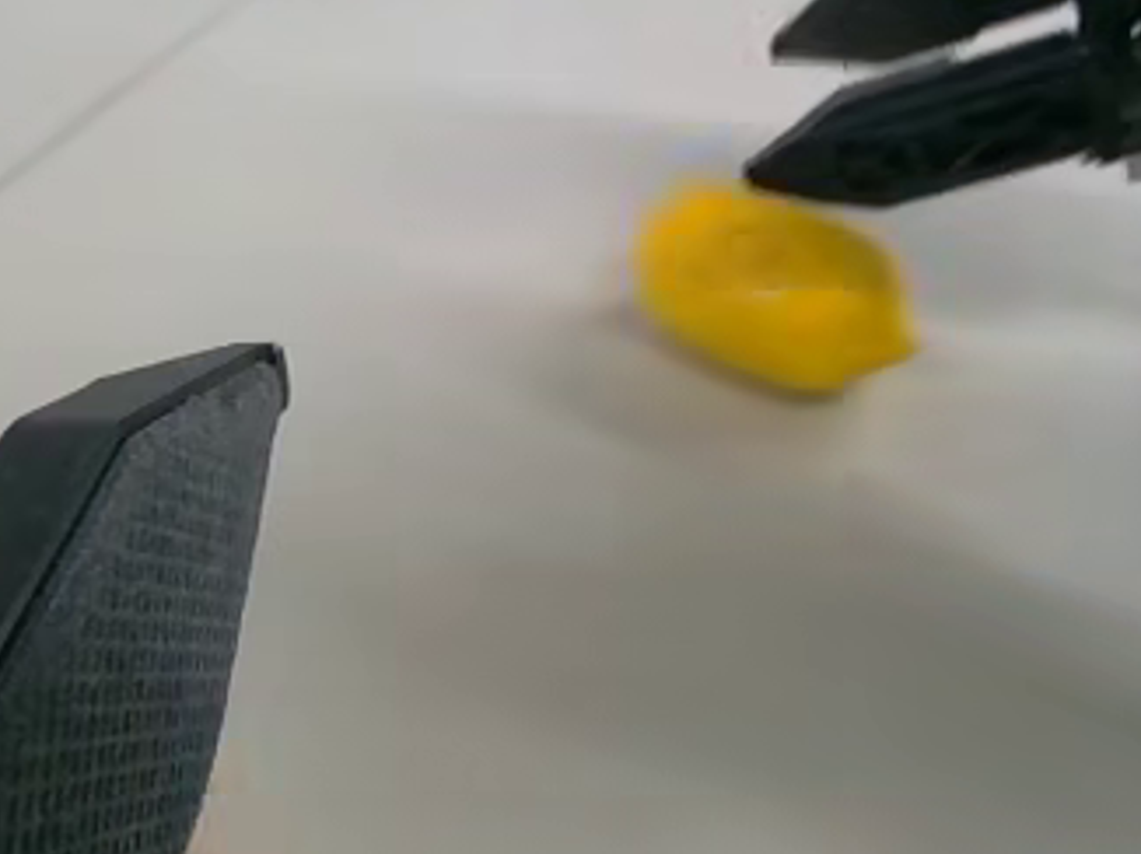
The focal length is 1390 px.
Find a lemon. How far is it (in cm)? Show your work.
Location: (775, 295)
Edge pixels: (636, 239), (914, 345)
Size in the image = √((914 − 636)² + (345 − 239)²) = 298 px
True size ≈ 7.4 cm
Depth = focal length × true size ÷ size in the image = 1390 × 7.4 ÷ 298 = 34.5 cm
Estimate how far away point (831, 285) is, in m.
0.340
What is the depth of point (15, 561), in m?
0.066
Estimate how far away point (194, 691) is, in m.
0.082
